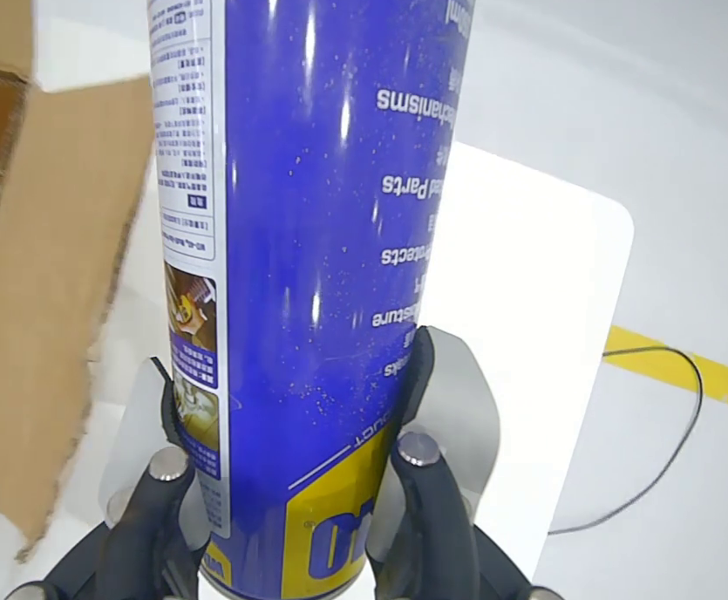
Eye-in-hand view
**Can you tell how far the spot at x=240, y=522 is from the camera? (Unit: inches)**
3.7 inches.

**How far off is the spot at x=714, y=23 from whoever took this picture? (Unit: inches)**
52.8 inches.

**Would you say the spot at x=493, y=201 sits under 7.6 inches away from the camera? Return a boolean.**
False

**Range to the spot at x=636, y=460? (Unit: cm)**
113.1 centimetres.

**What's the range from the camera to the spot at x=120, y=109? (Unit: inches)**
7.7 inches.

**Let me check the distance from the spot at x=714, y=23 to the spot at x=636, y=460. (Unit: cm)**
130.1 centimetres.

